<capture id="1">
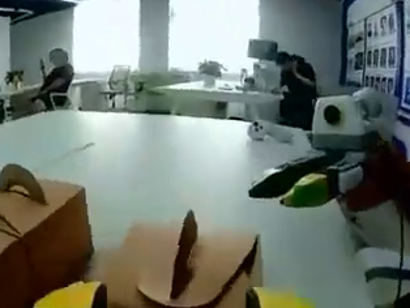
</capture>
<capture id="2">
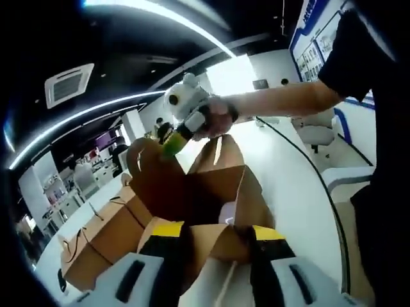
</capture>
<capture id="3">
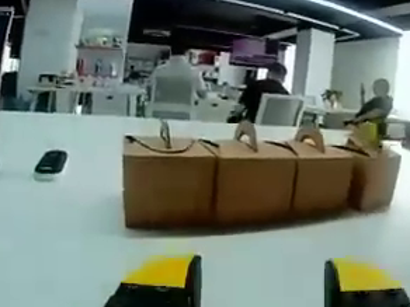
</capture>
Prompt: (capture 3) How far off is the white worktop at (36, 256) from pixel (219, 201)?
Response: 0.20 m

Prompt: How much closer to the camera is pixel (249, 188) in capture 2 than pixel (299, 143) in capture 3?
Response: 0.24 m

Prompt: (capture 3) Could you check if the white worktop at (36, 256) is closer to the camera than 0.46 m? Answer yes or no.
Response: yes

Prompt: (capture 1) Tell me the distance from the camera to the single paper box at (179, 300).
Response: 0.12 m

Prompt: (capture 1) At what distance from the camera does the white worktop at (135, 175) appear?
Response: 0.50 m

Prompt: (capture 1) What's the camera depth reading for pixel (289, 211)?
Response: 0.40 m

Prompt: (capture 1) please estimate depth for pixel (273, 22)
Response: 4.10 m

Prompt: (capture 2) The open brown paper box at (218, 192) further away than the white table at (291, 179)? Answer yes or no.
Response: no

